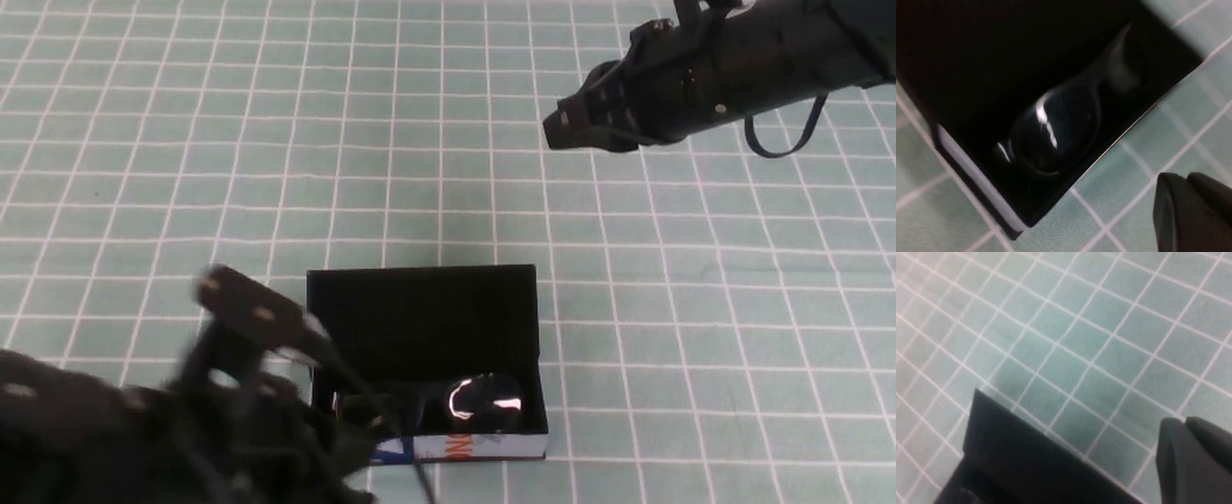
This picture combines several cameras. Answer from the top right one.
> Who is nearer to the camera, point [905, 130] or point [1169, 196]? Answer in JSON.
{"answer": "point [1169, 196]"}
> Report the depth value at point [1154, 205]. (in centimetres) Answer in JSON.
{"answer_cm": 11.9}
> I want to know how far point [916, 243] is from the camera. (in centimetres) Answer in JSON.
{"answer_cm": 14.5}
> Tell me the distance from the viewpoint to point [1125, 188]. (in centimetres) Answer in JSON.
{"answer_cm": 18.0}
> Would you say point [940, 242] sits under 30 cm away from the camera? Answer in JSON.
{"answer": true}
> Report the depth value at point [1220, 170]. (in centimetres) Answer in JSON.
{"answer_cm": 20.0}
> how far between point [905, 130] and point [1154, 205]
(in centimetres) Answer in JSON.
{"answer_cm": 12.6}
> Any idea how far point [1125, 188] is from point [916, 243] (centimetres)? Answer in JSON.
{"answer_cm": 10.9}
